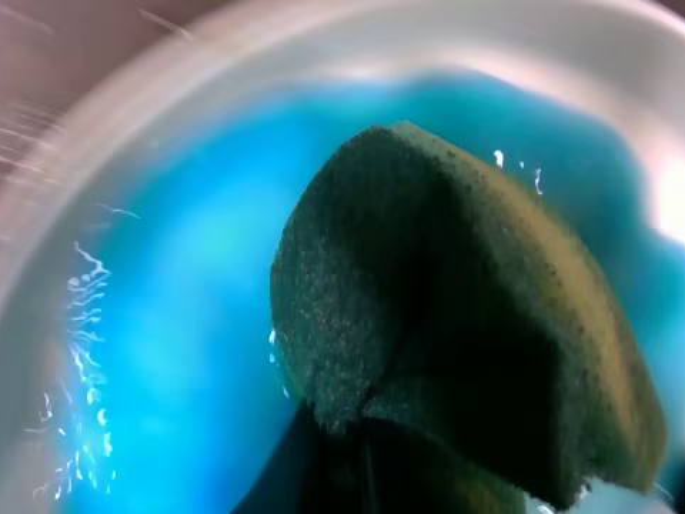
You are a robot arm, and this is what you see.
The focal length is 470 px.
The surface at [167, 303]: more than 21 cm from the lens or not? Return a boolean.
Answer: false
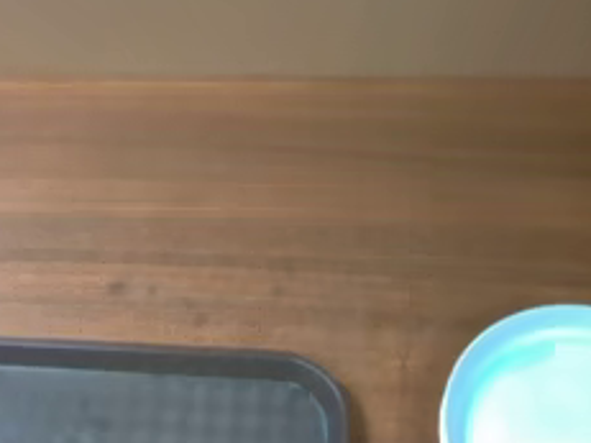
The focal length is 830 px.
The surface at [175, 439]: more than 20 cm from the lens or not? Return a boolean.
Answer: true
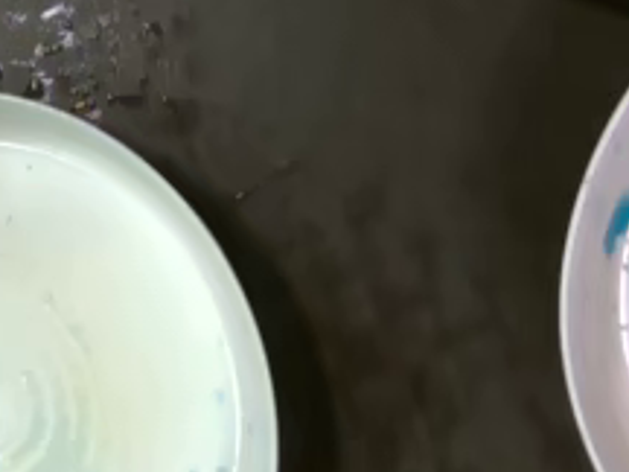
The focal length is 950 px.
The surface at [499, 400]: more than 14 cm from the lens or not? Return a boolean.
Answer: true
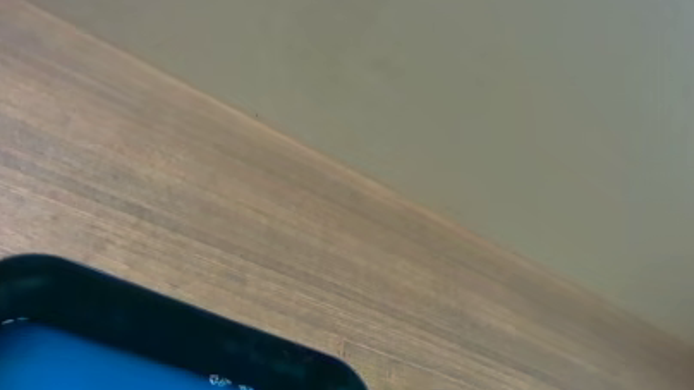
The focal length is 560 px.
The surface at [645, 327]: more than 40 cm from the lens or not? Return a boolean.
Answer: true
